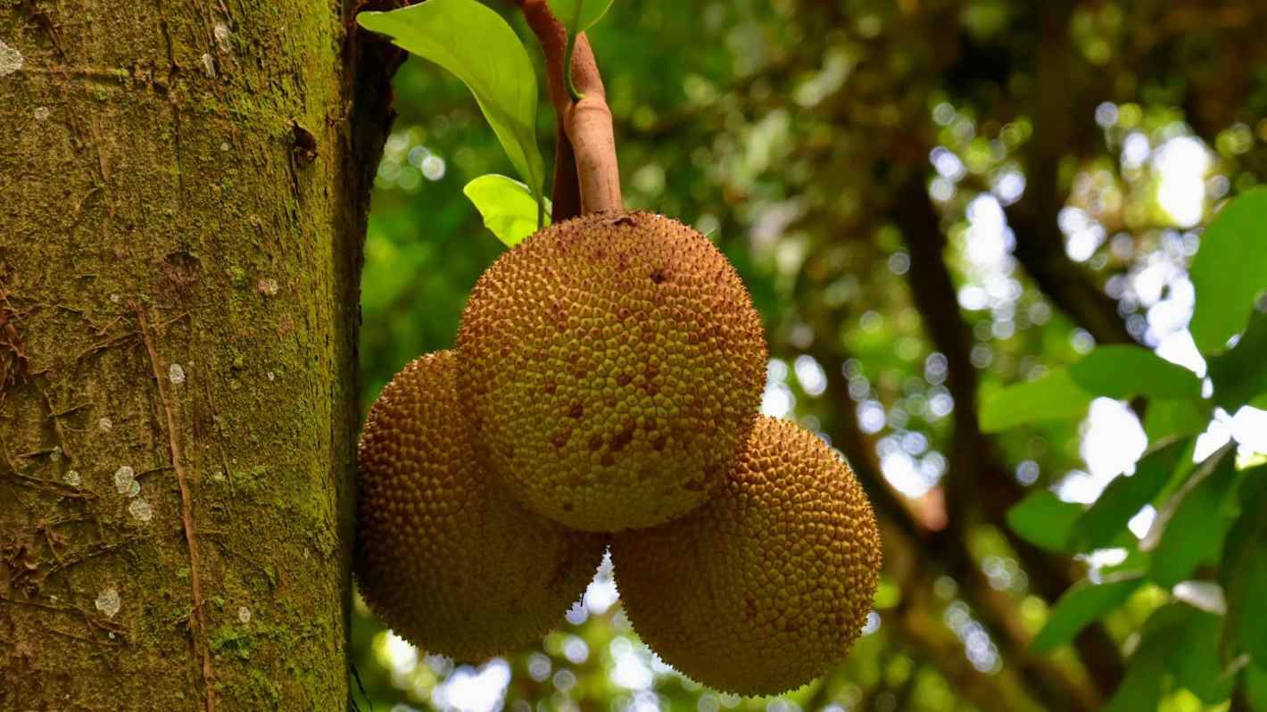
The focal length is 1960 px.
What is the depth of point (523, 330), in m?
1.110
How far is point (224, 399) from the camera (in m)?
1.013
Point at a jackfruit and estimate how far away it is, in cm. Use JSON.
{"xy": [612, 368], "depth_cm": 108.5}
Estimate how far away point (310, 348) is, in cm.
106.5
